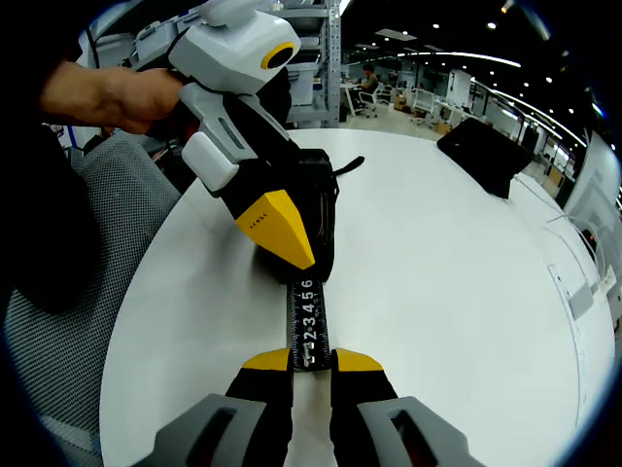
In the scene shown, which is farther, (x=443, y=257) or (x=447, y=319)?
(x=443, y=257)

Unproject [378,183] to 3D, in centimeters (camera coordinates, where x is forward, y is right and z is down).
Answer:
(27.3, 9.3, -9.1)

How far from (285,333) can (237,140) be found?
0.135 m

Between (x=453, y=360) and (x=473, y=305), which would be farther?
(x=473, y=305)

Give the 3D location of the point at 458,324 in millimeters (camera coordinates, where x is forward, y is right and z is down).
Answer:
(136, 125, 66)

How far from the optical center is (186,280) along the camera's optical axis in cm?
16.9

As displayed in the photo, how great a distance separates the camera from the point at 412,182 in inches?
11.04

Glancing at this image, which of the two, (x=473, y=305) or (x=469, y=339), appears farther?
(x=473, y=305)

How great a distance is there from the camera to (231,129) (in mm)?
109

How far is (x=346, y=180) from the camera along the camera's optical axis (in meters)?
0.276

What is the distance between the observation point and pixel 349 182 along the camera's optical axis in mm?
272

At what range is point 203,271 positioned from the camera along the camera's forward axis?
0.579ft

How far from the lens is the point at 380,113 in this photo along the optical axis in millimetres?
3440

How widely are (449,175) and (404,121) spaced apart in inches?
157.40

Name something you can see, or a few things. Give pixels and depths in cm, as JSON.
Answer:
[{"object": "blade", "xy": [308, 315], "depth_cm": 12.8}, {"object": "black case", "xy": [320, 195], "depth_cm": 13.5}]

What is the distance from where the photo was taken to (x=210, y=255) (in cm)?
19.0

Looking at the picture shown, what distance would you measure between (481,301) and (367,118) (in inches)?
153.64

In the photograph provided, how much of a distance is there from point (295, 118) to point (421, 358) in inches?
40.93
